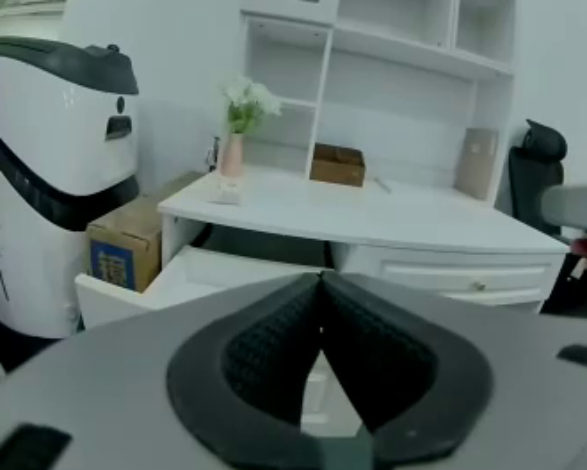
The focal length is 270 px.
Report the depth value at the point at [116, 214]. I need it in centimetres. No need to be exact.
58 centimetres

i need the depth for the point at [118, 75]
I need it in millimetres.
643 millimetres

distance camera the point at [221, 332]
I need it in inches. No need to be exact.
3 inches

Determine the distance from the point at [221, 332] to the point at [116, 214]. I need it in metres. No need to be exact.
0.63 metres

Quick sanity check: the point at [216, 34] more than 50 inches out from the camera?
No

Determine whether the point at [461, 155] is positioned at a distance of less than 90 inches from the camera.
Yes

